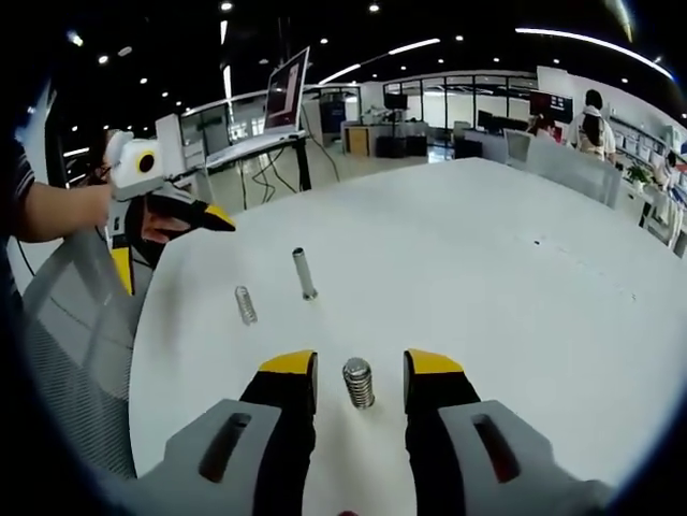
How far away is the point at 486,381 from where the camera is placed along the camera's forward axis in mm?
134

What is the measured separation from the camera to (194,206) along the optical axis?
228 millimetres

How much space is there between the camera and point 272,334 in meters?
0.201

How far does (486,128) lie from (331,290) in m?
5.365

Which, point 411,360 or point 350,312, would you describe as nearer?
point 411,360

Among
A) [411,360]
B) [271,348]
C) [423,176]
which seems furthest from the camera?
[423,176]

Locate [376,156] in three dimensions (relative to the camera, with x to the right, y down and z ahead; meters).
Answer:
(0.554, -2.211, 4.781)

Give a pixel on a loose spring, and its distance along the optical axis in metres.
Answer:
(246,304), 0.230 metres

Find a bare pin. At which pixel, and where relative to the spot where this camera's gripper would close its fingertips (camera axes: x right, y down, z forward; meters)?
(304, 273), offset (-0.051, -0.043, 0.097)

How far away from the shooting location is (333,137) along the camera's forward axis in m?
5.349

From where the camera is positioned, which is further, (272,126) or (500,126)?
(500,126)

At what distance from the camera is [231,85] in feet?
12.022

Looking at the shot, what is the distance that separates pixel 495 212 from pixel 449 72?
6.039 meters

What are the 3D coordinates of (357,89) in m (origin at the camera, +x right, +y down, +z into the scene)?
(0.166, -4.311, 4.831)

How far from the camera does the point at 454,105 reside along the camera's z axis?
4.338 meters

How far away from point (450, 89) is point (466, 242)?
6.089 meters

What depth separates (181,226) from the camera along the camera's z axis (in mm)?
228

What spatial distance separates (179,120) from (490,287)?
626.7 cm

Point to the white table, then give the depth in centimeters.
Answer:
(516, 291), 20.6 centimeters

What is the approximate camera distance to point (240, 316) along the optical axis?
0.223 metres
